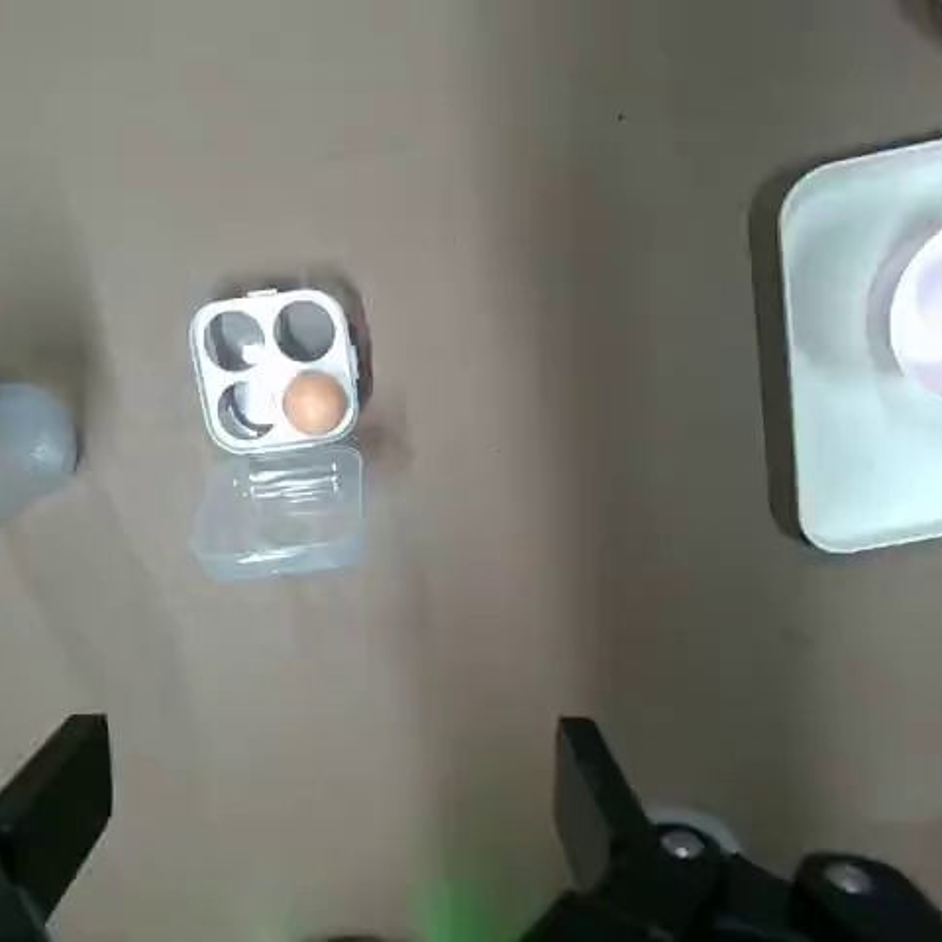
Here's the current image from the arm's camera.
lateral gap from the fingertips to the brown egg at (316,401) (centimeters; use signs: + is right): -3.6
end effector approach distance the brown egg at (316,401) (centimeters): 33.7
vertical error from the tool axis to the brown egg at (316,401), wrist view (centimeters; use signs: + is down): -6.0
